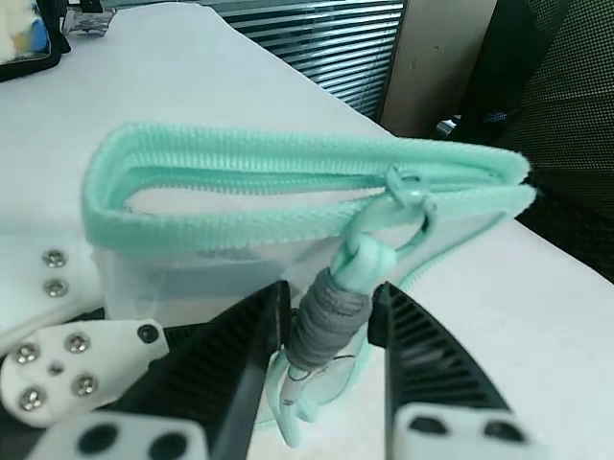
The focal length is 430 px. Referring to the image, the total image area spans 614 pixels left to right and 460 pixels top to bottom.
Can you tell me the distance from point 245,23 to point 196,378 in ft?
2.87

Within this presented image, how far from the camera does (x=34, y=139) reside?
0.42 metres

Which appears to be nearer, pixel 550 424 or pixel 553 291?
pixel 550 424

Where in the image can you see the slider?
(402,185)

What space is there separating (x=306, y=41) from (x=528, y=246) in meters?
0.70

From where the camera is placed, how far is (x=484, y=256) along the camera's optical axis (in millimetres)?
429

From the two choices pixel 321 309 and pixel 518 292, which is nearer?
pixel 321 309

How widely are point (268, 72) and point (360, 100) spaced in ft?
1.88

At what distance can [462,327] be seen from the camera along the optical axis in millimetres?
360

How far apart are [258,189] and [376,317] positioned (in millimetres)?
50

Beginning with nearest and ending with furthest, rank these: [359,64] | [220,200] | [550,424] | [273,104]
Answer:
1. [550,424]
2. [220,200]
3. [273,104]
4. [359,64]

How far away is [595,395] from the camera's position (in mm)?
337

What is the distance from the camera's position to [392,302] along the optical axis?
125 millimetres

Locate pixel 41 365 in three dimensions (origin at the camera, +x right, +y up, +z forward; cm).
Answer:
(-6.2, -3.0, 9.7)

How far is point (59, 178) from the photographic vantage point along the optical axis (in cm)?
38.8

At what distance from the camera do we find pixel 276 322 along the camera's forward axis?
4.79 inches

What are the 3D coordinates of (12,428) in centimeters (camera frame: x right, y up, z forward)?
(-6.5, -4.2, 9.1)

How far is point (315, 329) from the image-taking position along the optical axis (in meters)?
0.13
